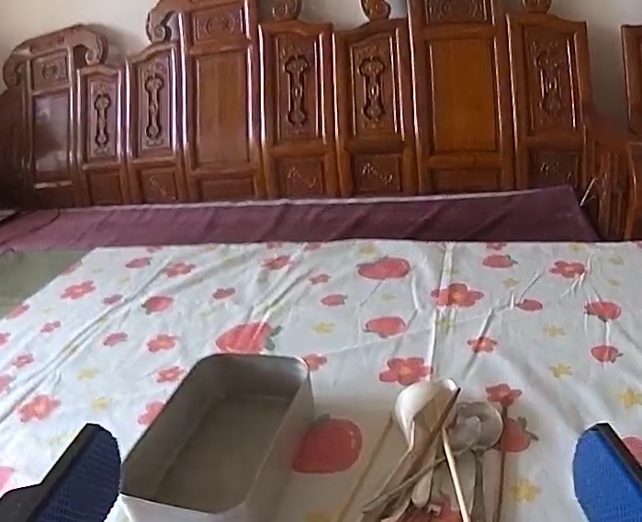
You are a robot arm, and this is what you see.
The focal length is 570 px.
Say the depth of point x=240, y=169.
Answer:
1.650 m.
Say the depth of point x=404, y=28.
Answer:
1.440 m.
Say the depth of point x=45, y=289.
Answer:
0.919 m.
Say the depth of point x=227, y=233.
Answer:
1.386 m.
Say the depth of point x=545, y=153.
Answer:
1.386 m.
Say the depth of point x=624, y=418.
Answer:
0.464 m.
